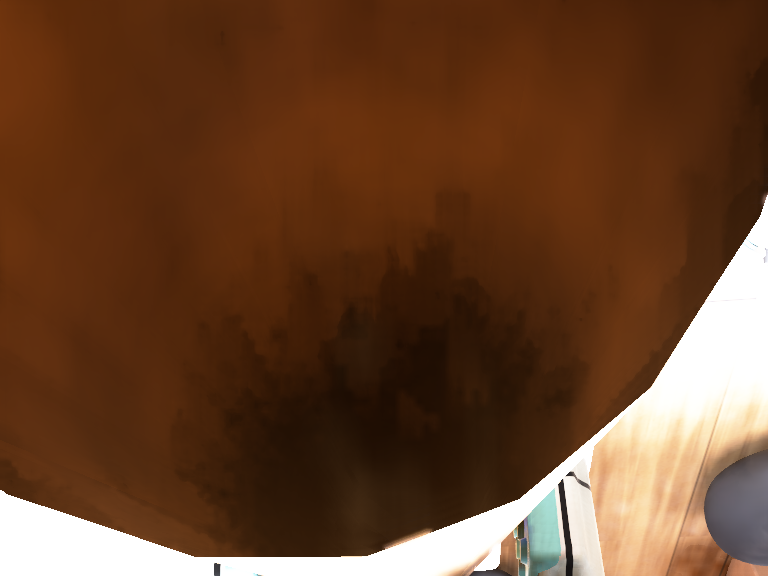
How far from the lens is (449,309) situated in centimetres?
6.8

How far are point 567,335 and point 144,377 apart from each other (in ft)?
0.092

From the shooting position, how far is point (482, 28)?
3.5cm

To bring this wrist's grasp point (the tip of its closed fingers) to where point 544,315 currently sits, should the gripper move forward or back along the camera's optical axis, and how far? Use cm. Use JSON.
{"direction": "back", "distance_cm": 6.9}

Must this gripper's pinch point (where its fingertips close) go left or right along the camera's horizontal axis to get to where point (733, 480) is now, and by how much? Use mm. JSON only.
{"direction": "right", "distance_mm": 769}

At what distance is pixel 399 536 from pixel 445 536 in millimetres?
256

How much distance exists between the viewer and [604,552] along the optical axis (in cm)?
188.6

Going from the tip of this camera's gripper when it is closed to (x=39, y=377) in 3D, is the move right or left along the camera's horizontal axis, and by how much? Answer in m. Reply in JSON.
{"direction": "left", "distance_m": 0.016}

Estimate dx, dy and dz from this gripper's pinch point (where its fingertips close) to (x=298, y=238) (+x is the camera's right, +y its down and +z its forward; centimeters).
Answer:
(-0.8, -1.0, -6.3)

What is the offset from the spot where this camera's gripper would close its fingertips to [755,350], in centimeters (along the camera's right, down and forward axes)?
(75.8, 12.2, 130.2)

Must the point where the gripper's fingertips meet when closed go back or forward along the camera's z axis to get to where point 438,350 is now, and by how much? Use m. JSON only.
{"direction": "back", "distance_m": 0.040}

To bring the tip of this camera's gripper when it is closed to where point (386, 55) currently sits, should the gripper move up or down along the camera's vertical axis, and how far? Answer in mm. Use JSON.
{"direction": "up", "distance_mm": 19}

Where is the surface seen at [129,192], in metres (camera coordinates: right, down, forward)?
(-0.014, -0.005, 0.040)

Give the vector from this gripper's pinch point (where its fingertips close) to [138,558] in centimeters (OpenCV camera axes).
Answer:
(-18.7, 19.9, 40.8)

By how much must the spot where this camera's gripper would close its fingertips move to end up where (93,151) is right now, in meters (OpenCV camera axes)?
(-0.016, -0.013, -0.084)

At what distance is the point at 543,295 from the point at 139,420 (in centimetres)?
2.8

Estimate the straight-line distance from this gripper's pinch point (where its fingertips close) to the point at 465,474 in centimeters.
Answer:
3.0

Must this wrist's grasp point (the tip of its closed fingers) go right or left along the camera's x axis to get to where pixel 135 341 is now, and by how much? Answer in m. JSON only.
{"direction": "left", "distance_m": 0.017}

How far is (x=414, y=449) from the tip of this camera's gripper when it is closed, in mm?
28

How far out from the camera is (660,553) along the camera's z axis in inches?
74.49
